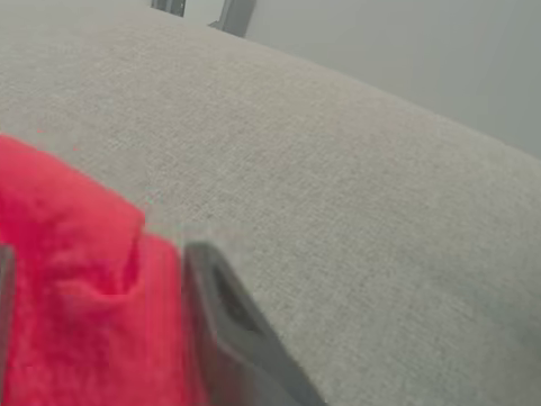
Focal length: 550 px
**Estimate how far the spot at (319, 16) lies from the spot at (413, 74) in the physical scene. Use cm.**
Approximately 14.9 cm.

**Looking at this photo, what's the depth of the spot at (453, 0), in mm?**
Approximately 777 mm.

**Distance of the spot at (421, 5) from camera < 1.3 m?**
Yes.

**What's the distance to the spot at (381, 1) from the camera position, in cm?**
Approximately 80.1 cm.

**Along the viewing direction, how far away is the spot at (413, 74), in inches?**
Approximately 32.5 in.

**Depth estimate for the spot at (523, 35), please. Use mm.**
Approximately 769 mm.

